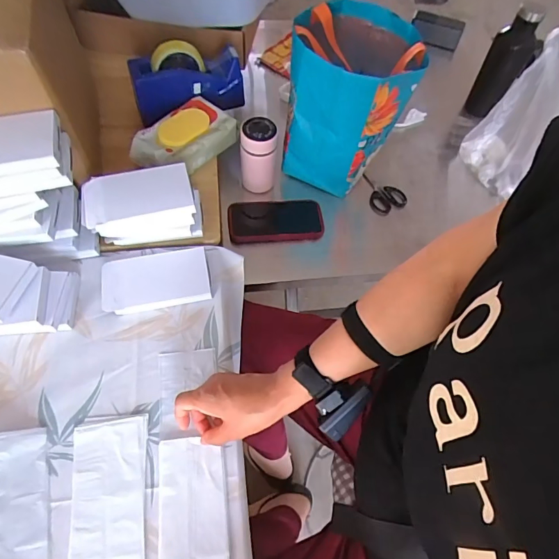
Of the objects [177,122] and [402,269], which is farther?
[177,122]

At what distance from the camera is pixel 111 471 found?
500mm

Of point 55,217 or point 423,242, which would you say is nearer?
point 55,217

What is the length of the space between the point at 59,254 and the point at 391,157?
65.8 cm

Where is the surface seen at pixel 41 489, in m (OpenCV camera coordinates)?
(-0.285, 0.251, 0.489)

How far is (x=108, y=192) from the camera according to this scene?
59.8 cm

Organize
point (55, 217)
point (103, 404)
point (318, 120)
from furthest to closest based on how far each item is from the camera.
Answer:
point (318, 120)
point (55, 217)
point (103, 404)

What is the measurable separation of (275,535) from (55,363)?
1.644 ft

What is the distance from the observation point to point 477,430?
256mm

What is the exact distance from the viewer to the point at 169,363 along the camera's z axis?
1.886 feet

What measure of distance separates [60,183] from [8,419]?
1.034 feet

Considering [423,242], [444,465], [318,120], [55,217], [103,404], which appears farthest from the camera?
[423,242]

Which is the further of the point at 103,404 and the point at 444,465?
the point at 103,404

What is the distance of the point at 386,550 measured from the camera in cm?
37.1

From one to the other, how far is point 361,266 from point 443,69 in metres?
0.728

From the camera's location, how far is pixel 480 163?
83.9 centimetres

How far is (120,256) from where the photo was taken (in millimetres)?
657

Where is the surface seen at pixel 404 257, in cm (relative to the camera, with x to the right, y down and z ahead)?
(23.0, -4.0, 75.2)

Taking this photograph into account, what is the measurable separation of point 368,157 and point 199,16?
504 millimetres

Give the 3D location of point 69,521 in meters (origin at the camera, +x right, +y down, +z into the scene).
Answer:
(-0.244, 0.282, 0.477)

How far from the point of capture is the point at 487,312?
0.869 ft

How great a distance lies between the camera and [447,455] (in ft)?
0.923

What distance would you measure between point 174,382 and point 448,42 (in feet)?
3.660
